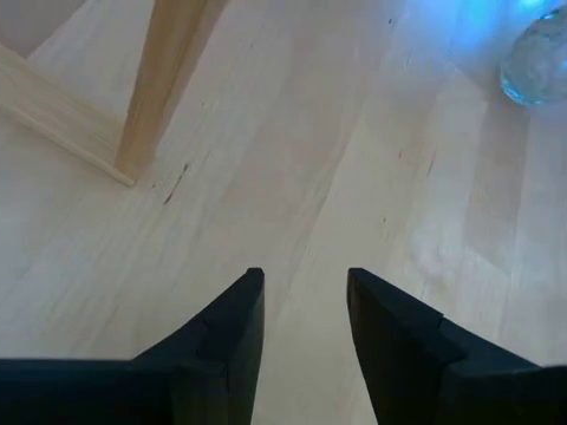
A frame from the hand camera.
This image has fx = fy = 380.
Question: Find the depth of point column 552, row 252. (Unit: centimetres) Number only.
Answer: 28.2

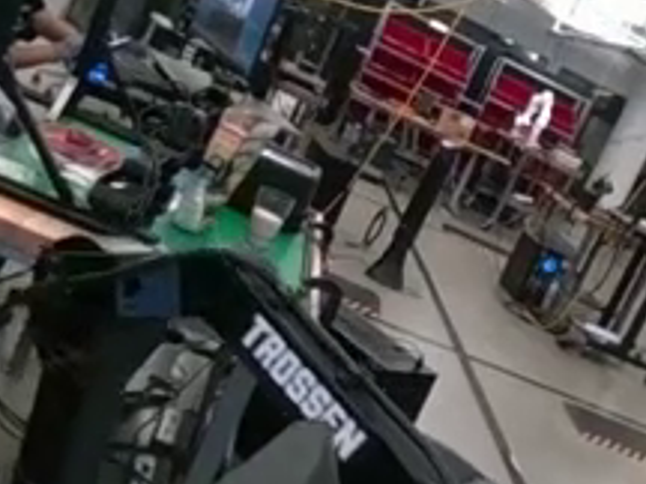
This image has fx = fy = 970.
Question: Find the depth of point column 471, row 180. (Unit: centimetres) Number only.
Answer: 594.7

